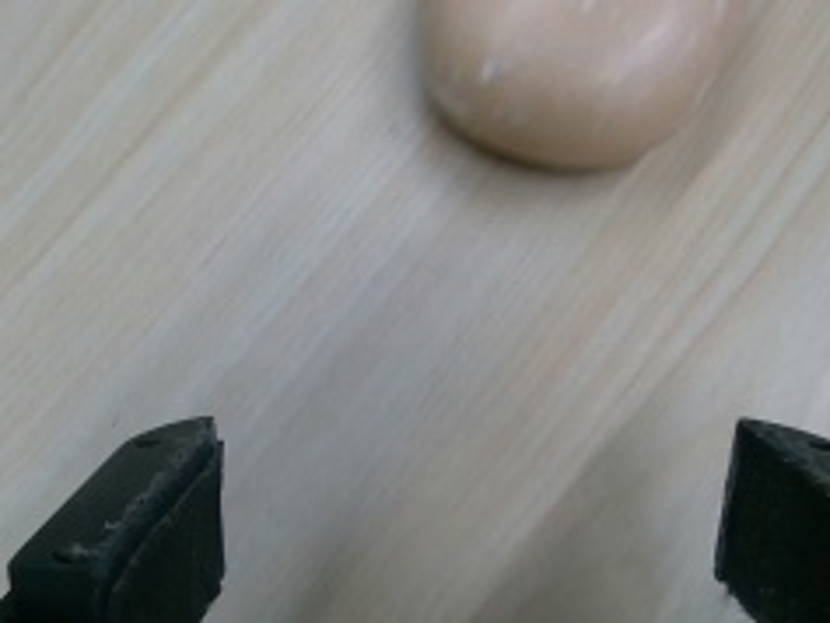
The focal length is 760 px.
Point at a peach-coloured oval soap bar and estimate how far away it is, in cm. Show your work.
Position in the image: (569, 78)
Edge pixels: (429, 84), (709, 84)
Span in pixels = 709 - 429 = 280 px
Physical span ≈ 4.8 cm
Distance from the camera = focal length · physical span / span in pixels = 760 · 4.8 / 280 = 13.0 cm
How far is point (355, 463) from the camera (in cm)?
13.3
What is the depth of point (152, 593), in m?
0.073
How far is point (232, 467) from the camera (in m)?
0.134
